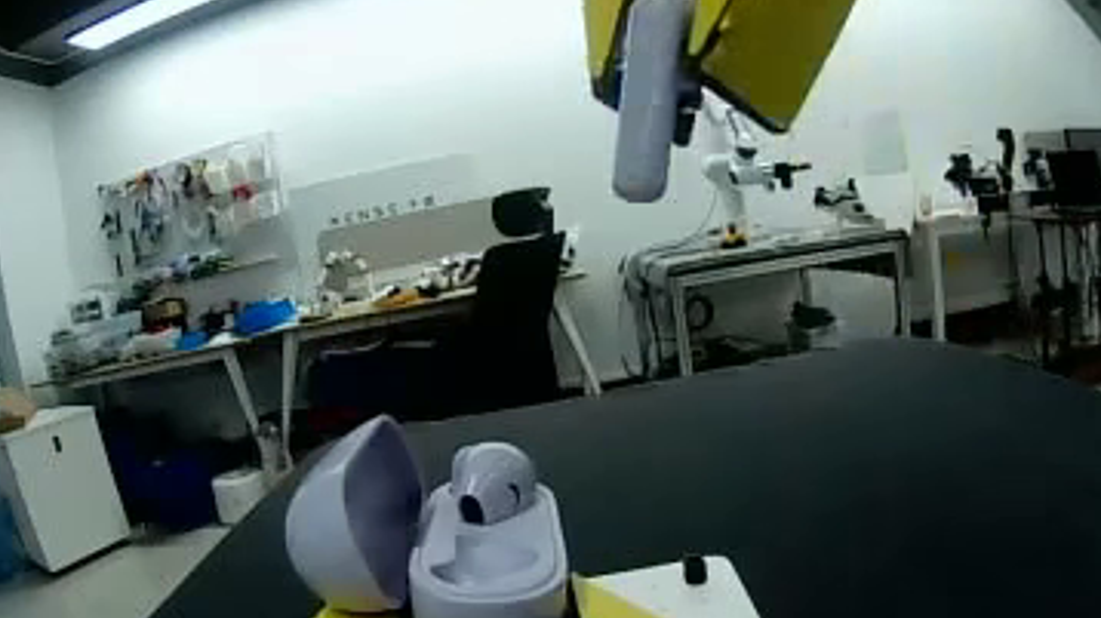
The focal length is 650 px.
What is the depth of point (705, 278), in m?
2.18
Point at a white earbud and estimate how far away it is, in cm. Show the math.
Position in the image: (493, 478)
Edge pixels: (450, 484), (536, 484)
Size in the image = 536 - 450 = 86 px
Actual size: about 1.5 cm
Distance = focal length * actual size / size in the image = 650 * 1.5 / 86 = 11.3 cm
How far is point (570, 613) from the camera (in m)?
0.09
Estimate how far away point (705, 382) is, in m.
0.63
